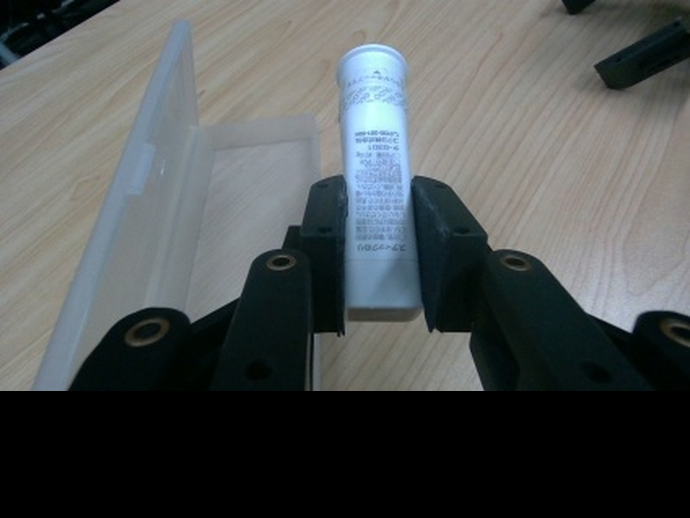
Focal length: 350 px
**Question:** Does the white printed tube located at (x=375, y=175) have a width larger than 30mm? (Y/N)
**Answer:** N.

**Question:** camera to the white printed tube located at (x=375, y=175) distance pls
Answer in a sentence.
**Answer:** It's roughly 101mm from the lens.

